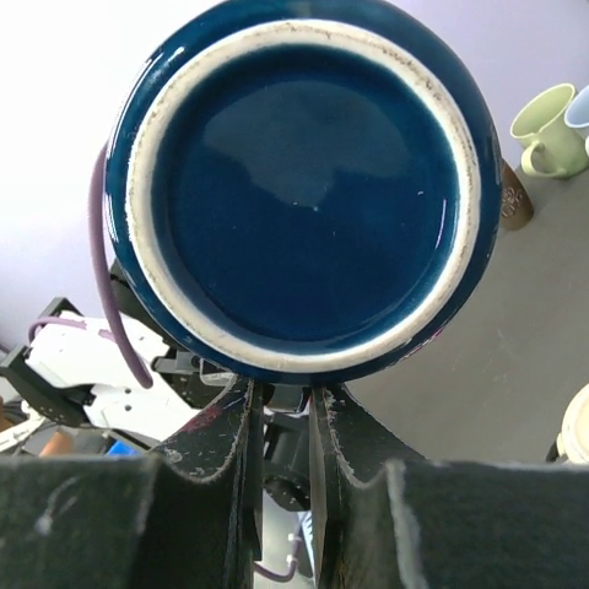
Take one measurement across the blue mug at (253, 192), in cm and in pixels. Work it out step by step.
Physical size ≈ 8.2 cm
Edge pixels: (106, 192), (501, 192)
Apparent size = 501 − 106 = 395 px
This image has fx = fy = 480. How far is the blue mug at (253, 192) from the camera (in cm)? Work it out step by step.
Distance from the camera = focal length × physical size / apparent size = 480 × 8.2 / 395 = 10.0 cm
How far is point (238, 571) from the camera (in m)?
0.068
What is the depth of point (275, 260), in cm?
10.7
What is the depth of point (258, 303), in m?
0.108
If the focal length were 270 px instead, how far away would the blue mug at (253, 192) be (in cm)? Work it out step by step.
Distance from the camera = focal length × physical size / apparent size = 270 × 8.2 / 395 = 5.6 cm
